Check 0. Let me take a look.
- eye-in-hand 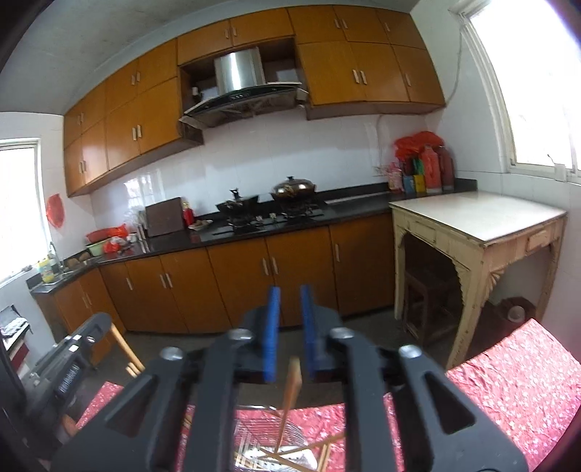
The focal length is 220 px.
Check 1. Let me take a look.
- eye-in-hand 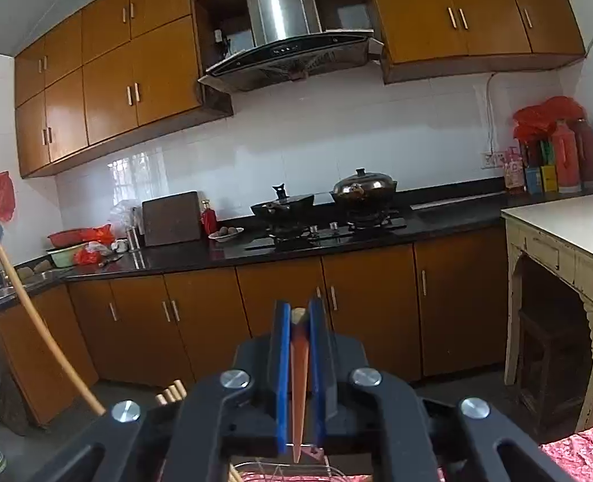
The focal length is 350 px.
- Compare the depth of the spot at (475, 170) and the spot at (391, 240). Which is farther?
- The spot at (475, 170)
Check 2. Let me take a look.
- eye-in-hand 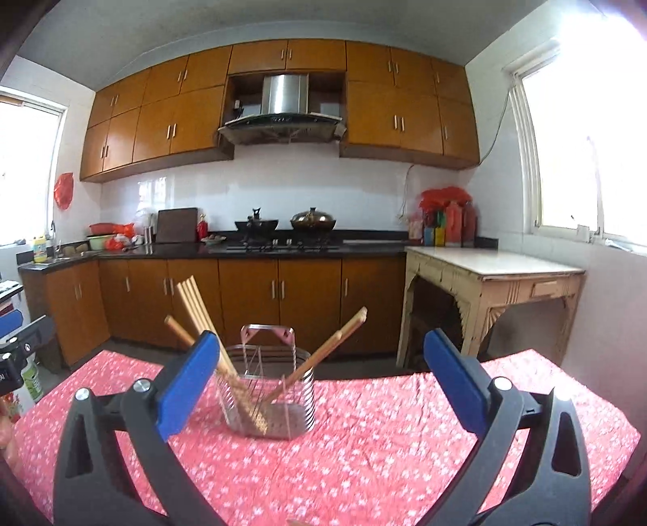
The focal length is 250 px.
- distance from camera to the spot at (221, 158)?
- Around 1.72 meters
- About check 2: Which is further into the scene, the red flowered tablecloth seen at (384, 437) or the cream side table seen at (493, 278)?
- The cream side table
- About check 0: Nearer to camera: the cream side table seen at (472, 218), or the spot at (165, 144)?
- The cream side table seen at (472, 218)
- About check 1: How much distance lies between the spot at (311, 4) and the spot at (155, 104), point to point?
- Around 0.93 meters
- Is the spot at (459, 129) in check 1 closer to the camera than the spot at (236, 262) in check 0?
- No
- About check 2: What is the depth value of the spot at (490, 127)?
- Around 1.36 meters
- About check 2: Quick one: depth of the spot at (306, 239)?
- Around 1.68 meters
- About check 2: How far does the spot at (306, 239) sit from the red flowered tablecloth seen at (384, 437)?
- Around 1.45 meters
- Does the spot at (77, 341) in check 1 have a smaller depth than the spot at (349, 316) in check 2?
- No
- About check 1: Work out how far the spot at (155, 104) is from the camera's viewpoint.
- Around 1.59 meters
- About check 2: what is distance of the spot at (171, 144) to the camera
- Around 1.42 meters
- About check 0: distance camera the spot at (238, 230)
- Around 1.37 meters
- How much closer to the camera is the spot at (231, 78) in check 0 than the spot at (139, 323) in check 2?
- 0.21 meters
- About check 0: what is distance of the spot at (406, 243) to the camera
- Around 1.17 meters
